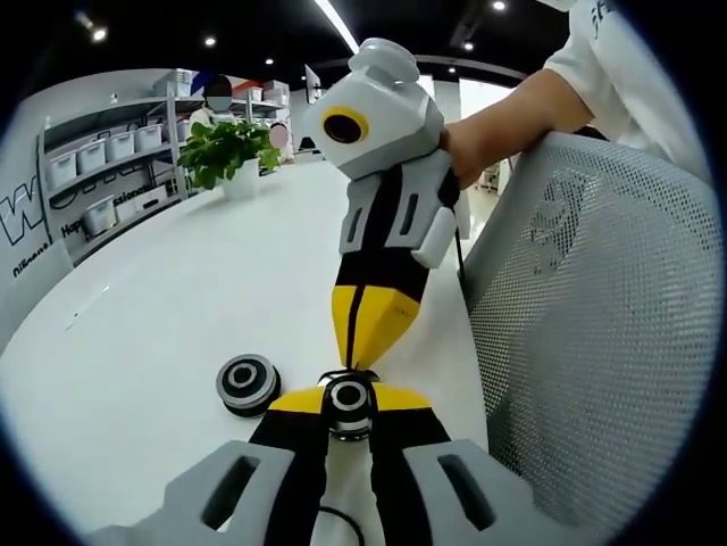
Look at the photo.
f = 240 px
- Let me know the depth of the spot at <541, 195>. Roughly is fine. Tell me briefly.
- The spot at <541, 195> is at a depth of 16 cm.
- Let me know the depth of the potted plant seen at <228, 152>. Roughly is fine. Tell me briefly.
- The potted plant seen at <228, 152> is at a depth of 59 cm.
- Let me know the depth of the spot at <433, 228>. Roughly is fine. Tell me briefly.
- The spot at <433, 228> is at a depth of 11 cm.
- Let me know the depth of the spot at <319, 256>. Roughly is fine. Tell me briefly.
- The spot at <319, 256> is at a depth of 30 cm.
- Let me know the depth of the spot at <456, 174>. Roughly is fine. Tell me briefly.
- The spot at <456, 174> is at a depth of 16 cm.
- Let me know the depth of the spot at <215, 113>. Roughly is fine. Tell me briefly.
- The spot at <215, 113> is at a depth of 109 cm.
